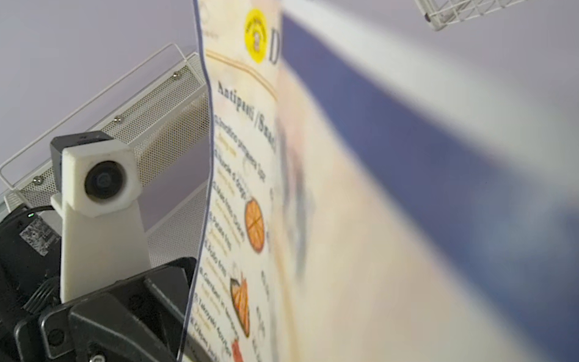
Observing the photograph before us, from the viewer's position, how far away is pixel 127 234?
0.230 meters

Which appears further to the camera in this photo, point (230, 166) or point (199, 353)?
point (199, 353)

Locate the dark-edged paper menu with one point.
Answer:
(418, 320)

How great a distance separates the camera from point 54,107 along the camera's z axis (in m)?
0.602

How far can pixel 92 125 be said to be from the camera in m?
0.621

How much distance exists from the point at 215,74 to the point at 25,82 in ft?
2.065

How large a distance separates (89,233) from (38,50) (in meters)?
0.502

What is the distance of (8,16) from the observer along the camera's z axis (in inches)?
22.40

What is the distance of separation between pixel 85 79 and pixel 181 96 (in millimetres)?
146

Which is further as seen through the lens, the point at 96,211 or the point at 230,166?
the point at 96,211

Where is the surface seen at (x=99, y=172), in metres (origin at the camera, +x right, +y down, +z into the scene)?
(-0.101, -0.004, 0.211)

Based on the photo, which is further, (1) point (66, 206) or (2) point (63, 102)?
(2) point (63, 102)

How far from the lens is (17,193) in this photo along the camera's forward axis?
562 mm

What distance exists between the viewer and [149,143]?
1.711ft

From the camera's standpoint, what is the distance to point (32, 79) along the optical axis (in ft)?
1.925

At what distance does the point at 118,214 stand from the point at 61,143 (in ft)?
0.151

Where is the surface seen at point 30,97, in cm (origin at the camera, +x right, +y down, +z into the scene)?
(-38.7, -11.5, 58.7)

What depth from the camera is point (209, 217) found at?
0.343 ft
